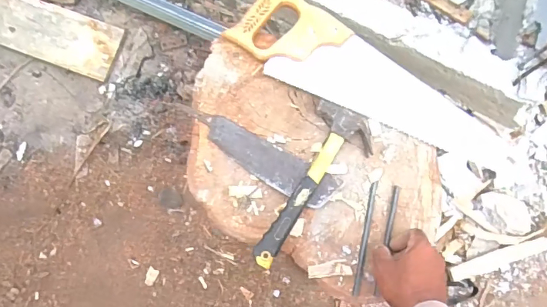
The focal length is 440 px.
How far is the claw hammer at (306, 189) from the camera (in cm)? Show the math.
Edge pixels: (341, 107), (267, 269)
True size parallel to the image plane ≈ 26.3 cm
Size in pixels = √((341 - 267)² + (269 - 107)²) = 178 px
Depth = focal length × true size / size in pixels = 440 × 26.3 / 178 = 65.0 cm
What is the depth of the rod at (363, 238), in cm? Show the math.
Edge pixels: (373, 182), (355, 296)
True size parallel to the image plane ≈ 17.4 cm
Size in pixels = √((373 - 355)² + (296 - 182)²) = 115 px
Depth = focal length × true size / size in pixels = 440 × 17.4 / 115 = 66.6 cm
